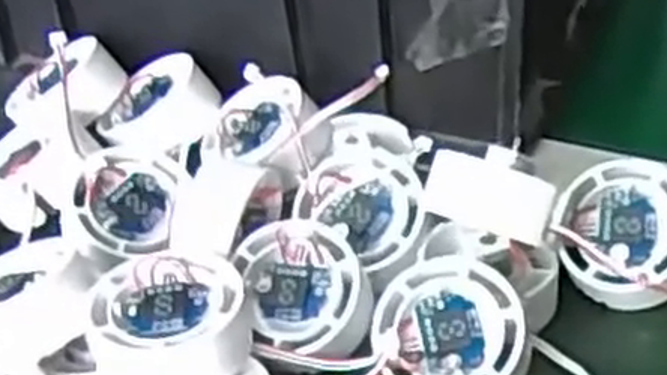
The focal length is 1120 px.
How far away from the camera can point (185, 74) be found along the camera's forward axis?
0.519 m

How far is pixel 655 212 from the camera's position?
0.429 m

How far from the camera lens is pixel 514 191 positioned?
411 millimetres

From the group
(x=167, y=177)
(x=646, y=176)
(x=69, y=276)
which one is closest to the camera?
(x=69, y=276)

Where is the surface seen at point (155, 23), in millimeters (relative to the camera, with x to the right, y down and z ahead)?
(-92, -85, 588)

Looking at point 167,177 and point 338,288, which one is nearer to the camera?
point 338,288

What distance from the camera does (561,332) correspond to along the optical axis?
0.426 m

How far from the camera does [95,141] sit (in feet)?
1.669

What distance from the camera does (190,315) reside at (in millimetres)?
385

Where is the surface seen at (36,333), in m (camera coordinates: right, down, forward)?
(-0.103, 0.051, 0.393)

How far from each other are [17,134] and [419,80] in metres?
0.184

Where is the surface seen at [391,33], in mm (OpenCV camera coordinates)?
(26, -67, 493)

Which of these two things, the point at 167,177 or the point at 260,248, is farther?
the point at 167,177

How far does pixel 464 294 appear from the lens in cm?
39.9

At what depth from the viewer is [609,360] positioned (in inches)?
16.17

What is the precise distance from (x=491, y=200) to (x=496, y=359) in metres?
0.063

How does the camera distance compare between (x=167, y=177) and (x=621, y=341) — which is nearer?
(x=621, y=341)

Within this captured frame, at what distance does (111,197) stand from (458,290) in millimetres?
154

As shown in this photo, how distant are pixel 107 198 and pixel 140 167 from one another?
24 millimetres

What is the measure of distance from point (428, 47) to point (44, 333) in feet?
0.667

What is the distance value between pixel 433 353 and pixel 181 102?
0.602ft

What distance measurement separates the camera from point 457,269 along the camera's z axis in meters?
0.404

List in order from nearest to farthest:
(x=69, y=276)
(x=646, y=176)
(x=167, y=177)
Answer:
1. (x=69, y=276)
2. (x=646, y=176)
3. (x=167, y=177)
